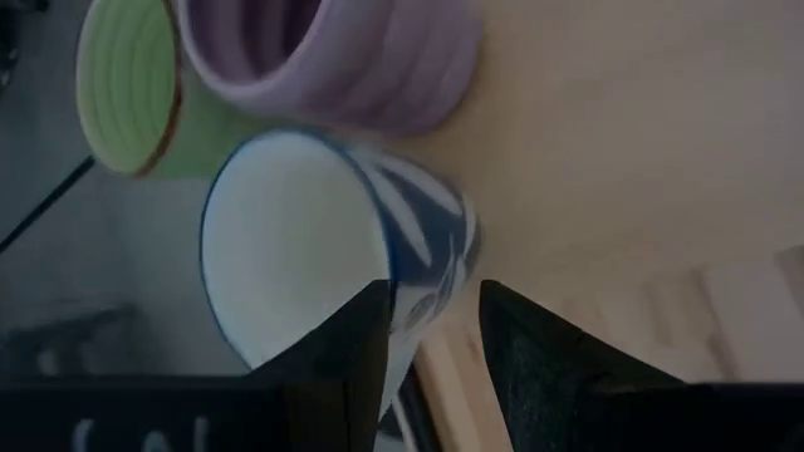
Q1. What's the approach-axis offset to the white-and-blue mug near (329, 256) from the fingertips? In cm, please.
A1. 2.6 centimetres along the approach axis.

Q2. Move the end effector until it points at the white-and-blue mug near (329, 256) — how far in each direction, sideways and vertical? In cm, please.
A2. Roughly 3.5 centimetres to the left and 0.2 centimetres up.

